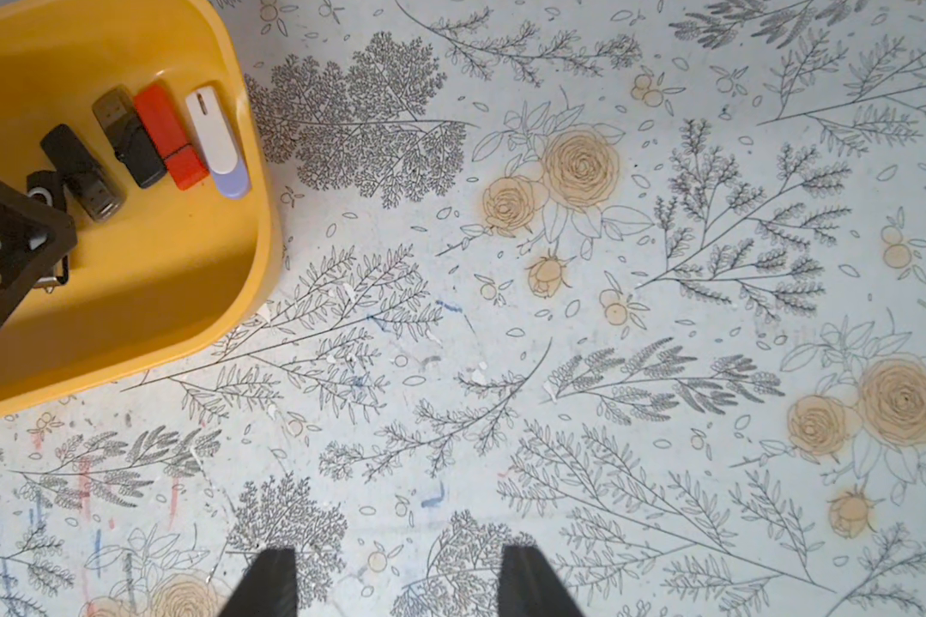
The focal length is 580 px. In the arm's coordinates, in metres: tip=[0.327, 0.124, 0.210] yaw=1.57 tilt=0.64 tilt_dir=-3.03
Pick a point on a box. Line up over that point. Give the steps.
Box: at (151, 305)
Where the gripper would land: (432, 429)
Offset right in the image ≈ -0.148 m
Offset up in the image ≈ 0.057 m
Image right, in the arm's axes = (cos(yaw), sin(yaw)) = (cos(1.57), sin(1.57)) = (0.001, 1.000)
Image up, in the arm's axes = (-sin(yaw), cos(yaw)) = (-1.000, 0.001)
Move = offset right * image right + offset up * image up = -0.148 * (0.001, 1.000) + 0.057 * (-1.000, 0.001) = (-0.057, -0.148) m
Target = tip + move = (0.327, 0.124) + (-0.057, -0.148) = (0.270, -0.024) m
Distance to move = sqrt((-0.057)^2 + (-0.148)^2) = 0.159 m
Lined up before moving (within 0.02 m)? 0.159 >= 0.02, so no
